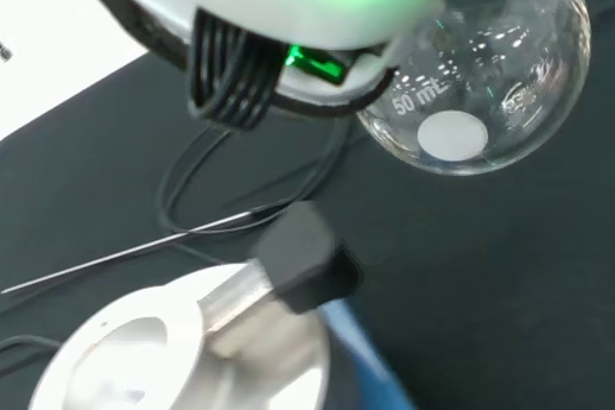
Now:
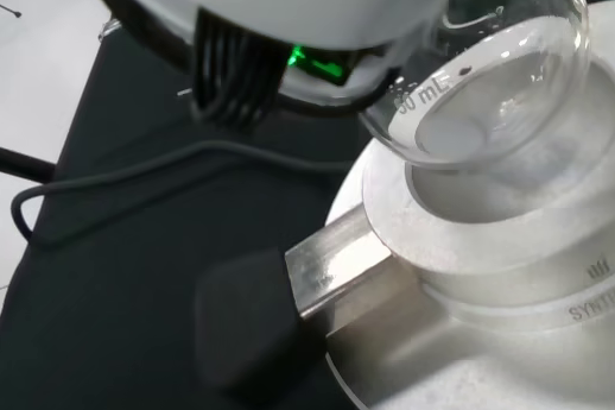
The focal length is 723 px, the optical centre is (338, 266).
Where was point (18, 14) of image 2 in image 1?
out of view
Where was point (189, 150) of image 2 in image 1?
[2, 344]
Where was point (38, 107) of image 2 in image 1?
out of view
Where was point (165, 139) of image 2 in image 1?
out of view
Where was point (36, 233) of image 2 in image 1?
out of view
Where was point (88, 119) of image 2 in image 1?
out of view
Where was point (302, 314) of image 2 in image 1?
out of view
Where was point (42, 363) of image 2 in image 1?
out of view
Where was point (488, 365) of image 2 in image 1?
out of view
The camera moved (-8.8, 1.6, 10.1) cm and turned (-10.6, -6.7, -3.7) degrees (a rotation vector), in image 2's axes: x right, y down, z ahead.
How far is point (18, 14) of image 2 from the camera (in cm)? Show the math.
Same point in image 1: out of view, so can't triangulate
Depth by eye ≈ 347.1 cm
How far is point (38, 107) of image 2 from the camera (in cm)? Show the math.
Same point in image 1: out of view, so can't triangulate
Depth by eye ≈ 280.0 cm
